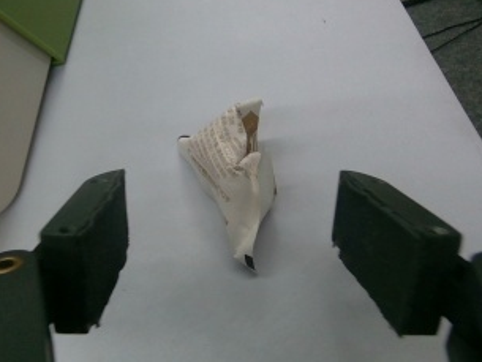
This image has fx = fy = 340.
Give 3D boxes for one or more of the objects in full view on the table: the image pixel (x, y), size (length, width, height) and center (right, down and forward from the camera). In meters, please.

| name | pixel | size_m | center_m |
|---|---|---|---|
| crumpled paper | [226, 157] | [0.054, 0.033, 0.029] | [-0.002, 0.002, 0.125] |

